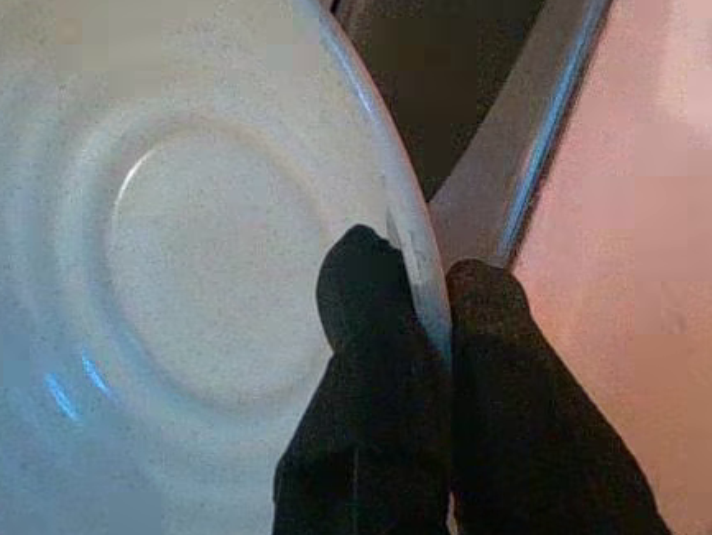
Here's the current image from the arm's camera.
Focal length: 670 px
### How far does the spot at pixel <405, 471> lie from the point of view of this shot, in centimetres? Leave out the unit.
6.3

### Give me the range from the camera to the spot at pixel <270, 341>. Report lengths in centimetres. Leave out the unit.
14.4

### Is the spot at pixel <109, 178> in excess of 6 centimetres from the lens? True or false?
True.

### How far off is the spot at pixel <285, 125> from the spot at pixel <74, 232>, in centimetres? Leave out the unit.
7.1

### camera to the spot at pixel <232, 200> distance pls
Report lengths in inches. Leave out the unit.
5.6

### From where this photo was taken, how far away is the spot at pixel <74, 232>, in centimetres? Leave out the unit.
16.3

